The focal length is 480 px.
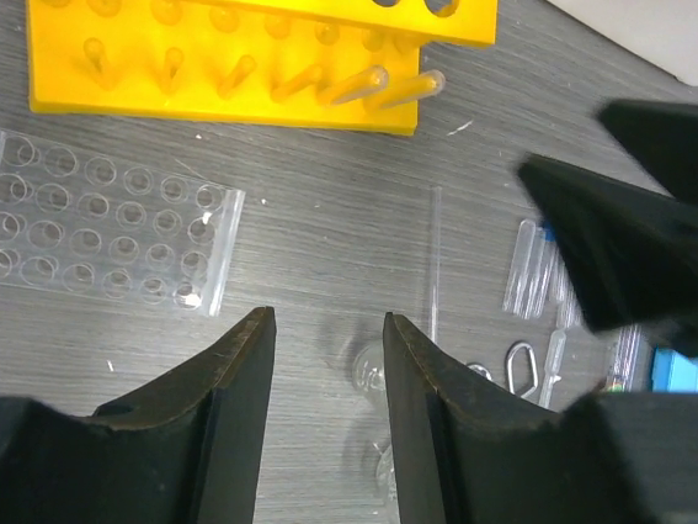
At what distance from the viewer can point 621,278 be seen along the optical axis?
7.35 inches

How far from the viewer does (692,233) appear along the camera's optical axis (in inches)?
5.85

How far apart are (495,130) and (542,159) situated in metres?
0.19

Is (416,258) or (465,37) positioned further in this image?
(416,258)

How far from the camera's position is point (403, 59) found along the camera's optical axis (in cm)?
32.2

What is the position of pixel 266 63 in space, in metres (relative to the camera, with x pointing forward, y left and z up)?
(0.288, 0.050, 0.119)

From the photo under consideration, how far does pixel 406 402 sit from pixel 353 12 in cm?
19.1

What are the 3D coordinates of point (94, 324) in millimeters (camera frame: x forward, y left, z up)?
(281, 152, -37)

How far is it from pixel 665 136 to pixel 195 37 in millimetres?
242

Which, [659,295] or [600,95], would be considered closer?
[659,295]

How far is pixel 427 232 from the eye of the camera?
364 mm

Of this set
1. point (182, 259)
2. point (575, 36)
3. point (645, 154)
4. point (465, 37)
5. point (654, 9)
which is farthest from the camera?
point (575, 36)

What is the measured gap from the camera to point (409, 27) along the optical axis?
0.24 metres

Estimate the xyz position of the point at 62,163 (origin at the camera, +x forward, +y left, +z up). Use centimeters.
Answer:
(26.3, 16.1, 5.5)

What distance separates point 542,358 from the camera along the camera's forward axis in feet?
1.40

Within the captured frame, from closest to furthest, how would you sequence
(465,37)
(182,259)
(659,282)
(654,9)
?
(659,282), (465,37), (182,259), (654,9)

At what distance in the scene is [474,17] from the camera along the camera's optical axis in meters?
0.25

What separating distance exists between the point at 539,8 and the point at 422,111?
0.13 meters

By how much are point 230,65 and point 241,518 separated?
25.0 centimetres

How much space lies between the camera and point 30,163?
0.843 feet

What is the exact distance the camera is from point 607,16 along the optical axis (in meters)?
0.37

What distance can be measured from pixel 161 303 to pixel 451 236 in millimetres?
214

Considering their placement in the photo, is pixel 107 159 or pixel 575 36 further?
pixel 575 36
